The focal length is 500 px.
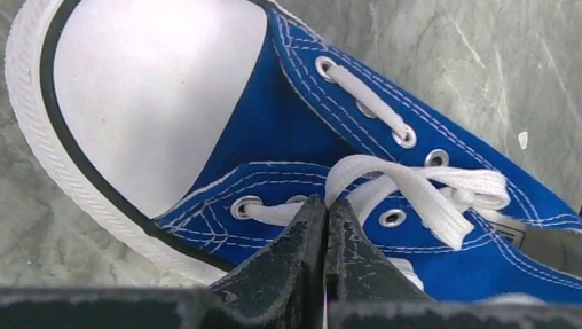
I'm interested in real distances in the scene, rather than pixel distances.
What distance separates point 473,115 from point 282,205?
136 millimetres

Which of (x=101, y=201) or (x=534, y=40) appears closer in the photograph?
(x=101, y=201)

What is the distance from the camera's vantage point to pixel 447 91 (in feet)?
0.765

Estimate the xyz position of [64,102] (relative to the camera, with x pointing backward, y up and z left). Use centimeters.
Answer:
(-12.7, 1.5, 5.5)

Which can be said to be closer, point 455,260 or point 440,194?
point 440,194

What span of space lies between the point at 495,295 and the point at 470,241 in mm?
37

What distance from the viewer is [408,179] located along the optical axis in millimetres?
155

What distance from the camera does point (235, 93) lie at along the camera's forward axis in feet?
0.459

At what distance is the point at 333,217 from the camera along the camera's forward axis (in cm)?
12.4

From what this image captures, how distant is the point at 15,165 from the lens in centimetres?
15.7

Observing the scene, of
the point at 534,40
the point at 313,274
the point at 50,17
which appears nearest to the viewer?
the point at 313,274

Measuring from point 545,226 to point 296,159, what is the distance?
4.08 inches

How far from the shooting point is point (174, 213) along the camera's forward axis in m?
0.144

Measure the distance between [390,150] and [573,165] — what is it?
19.2 cm

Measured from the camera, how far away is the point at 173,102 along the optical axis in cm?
13.5

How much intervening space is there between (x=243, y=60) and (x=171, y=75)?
2.0 cm

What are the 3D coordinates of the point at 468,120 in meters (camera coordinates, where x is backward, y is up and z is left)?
(-0.241, 0.022, -0.089)

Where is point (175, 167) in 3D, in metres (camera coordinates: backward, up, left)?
(-0.139, -0.001, 0.031)

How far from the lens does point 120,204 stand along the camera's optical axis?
0.462 feet

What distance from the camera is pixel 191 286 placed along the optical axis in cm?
18.5

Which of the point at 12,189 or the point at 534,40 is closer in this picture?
the point at 12,189

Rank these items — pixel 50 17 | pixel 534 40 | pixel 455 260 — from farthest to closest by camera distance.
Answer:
pixel 534 40 > pixel 455 260 > pixel 50 17

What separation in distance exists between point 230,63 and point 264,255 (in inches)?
2.41
